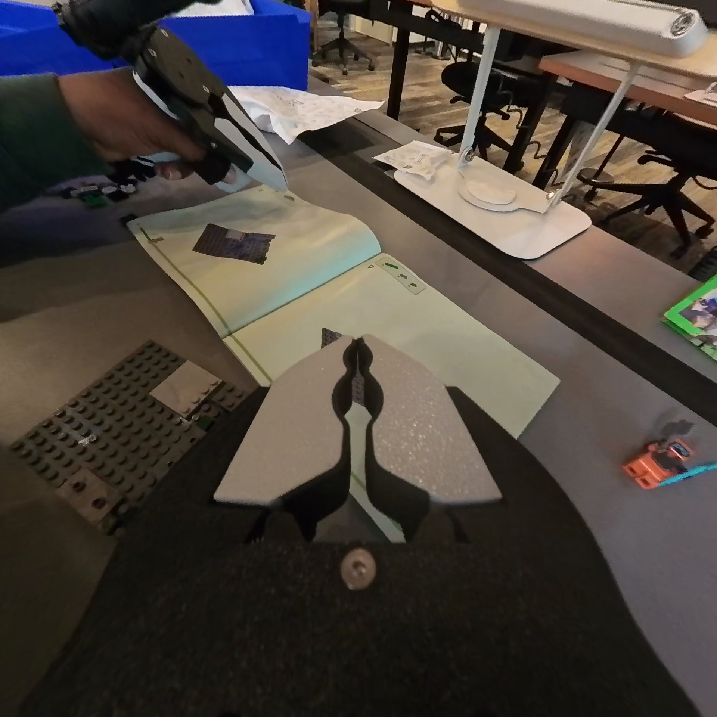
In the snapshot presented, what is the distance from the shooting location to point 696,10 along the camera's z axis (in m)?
0.200

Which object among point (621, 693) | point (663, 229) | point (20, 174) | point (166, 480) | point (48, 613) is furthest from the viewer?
point (663, 229)

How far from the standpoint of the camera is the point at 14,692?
0.123m

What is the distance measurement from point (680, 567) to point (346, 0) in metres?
4.503

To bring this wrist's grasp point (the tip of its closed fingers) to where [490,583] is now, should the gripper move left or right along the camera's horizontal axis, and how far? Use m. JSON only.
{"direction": "right", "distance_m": 0.021}

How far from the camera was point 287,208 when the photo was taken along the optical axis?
1.118ft

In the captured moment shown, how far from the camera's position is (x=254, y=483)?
67 millimetres

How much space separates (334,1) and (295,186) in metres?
4.179

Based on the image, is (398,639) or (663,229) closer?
(398,639)

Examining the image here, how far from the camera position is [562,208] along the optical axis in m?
0.389

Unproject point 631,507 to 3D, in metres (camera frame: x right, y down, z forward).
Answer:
(0.167, 0.091, 0.185)

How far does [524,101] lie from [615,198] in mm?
922

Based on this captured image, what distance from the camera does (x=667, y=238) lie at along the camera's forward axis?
1739 mm

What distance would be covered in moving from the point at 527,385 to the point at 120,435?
278 millimetres

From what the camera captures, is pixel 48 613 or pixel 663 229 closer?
pixel 48 613

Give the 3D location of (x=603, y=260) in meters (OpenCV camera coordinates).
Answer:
(0.274, -0.110, 0.337)

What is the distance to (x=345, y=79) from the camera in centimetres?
312.4

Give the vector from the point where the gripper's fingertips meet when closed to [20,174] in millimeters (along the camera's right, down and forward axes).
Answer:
(-271, -139, 97)

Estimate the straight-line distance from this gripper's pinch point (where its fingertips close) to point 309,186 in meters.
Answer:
0.321

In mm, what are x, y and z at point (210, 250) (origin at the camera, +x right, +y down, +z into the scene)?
(-141, -102, 286)

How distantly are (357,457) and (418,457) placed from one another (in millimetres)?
121

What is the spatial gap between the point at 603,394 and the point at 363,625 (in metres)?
0.266

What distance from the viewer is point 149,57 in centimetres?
22.1

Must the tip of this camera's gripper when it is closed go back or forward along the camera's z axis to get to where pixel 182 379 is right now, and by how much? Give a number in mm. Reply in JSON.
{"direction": "forward", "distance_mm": 61}

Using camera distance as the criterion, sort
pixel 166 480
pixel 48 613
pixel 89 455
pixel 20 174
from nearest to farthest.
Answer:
1. pixel 166 480
2. pixel 48 613
3. pixel 89 455
4. pixel 20 174

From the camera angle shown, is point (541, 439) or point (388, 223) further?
point (388, 223)

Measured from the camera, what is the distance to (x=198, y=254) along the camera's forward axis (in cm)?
28.2
